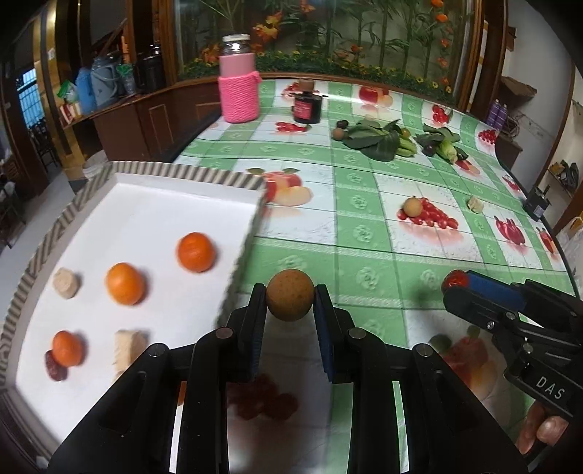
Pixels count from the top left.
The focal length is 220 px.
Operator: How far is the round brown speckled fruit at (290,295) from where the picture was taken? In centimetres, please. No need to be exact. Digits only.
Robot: 11
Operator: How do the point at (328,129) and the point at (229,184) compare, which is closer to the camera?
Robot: point at (229,184)
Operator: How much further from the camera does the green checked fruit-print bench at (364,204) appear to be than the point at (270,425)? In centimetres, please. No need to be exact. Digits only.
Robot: 14
